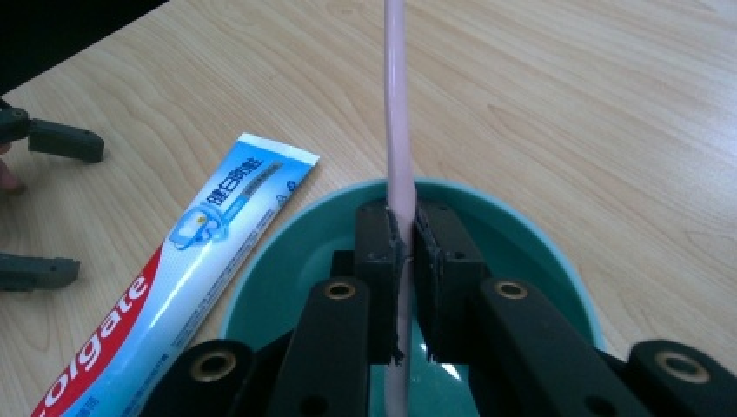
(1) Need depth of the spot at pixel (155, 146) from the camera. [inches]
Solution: Roughly 10.7 inches from the viewpoint.
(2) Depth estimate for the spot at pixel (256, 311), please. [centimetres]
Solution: 10.4 centimetres.
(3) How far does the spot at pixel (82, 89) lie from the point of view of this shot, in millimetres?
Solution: It's about 318 millimetres away.
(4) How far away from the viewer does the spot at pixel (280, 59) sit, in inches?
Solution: I'd estimate 11.7 inches.
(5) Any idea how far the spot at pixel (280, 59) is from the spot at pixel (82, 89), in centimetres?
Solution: Close to 17.5 centimetres.
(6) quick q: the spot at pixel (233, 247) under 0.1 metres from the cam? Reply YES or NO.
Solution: NO
